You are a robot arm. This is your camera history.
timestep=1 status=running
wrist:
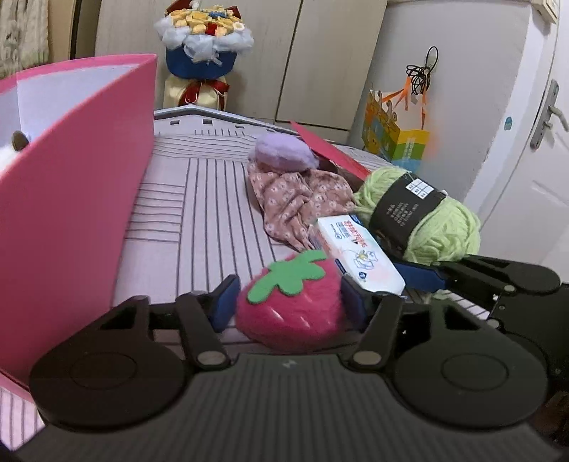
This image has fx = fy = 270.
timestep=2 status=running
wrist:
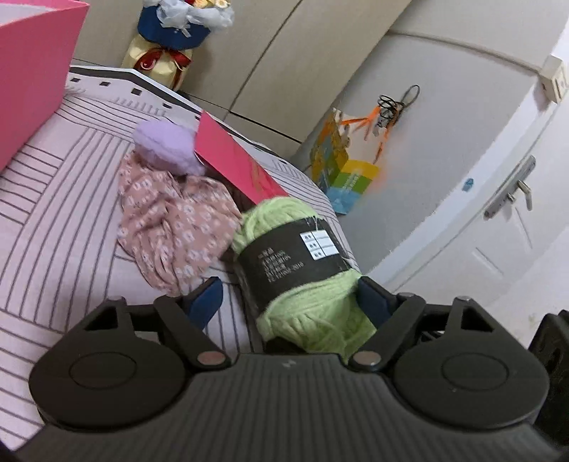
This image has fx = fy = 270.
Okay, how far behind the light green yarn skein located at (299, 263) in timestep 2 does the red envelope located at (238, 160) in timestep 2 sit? Looks like 92 mm.
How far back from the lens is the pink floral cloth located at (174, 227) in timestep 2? Around 149 mm.
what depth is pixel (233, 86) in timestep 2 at It's roughly 832 mm from the lens.
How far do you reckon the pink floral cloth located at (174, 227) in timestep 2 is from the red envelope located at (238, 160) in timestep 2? Estimated: 106 mm.
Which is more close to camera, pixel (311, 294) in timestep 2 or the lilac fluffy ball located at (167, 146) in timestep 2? I'd say pixel (311, 294) in timestep 2.
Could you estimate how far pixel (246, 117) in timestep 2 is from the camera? Estimated at 937 mm.
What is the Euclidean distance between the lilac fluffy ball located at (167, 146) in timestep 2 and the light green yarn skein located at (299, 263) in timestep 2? roughly 113 mm
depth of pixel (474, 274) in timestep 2 It's 753 mm away.
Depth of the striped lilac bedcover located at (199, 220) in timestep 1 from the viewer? Estimated at 209 mm.
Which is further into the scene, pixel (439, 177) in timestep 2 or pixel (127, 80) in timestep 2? That would be pixel (439, 177) in timestep 2.
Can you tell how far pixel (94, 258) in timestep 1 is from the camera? Looks like 106 mm.
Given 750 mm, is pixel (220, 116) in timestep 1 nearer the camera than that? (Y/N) Y
